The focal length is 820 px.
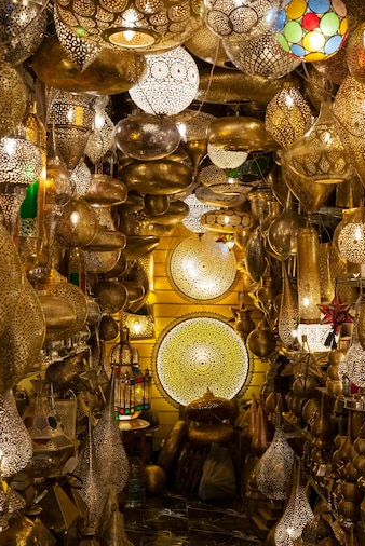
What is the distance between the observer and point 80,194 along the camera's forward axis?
8.45ft

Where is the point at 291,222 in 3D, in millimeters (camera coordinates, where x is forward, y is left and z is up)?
(3637, -482, 223)

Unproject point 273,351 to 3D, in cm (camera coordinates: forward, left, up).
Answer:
(651, -72, -62)

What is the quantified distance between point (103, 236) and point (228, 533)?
13.3 ft

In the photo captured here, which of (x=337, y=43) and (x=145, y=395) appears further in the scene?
(x=145, y=395)

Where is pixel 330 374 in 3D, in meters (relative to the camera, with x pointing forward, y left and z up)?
(3.34, -0.60, -0.42)

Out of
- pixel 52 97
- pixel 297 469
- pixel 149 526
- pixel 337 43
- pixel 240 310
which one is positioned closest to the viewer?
pixel 337 43

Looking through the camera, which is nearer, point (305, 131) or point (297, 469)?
point (305, 131)

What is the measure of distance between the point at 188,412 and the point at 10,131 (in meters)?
6.85

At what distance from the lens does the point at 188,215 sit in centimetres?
576

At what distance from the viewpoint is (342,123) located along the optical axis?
164 cm

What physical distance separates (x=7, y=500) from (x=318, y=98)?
134 cm

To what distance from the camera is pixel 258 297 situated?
19.4 ft

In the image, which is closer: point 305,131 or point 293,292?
point 305,131

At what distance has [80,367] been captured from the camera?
13.1ft

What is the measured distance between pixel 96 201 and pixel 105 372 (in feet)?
8.50

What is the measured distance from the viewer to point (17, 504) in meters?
2.35

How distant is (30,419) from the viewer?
3.24m

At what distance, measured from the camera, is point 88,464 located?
4415 mm

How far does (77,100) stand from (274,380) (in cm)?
516

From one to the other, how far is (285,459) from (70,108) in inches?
138

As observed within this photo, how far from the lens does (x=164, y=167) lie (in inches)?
124

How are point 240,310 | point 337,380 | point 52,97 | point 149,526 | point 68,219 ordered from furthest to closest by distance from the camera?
point 240,310 > point 149,526 > point 337,380 > point 68,219 > point 52,97
